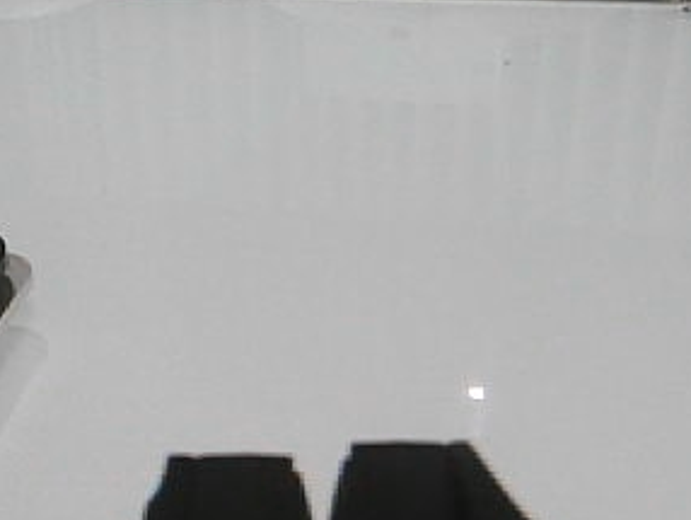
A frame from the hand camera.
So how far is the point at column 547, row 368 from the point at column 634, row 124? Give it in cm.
approximately 24.6 cm

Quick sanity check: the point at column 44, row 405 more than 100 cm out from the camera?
no

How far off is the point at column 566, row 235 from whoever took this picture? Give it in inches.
approximately 21.4 in

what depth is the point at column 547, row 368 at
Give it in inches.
approximately 17.8 in

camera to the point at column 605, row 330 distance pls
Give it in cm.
approximately 47.7 cm

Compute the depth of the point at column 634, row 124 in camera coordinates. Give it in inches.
approximately 25.8 in

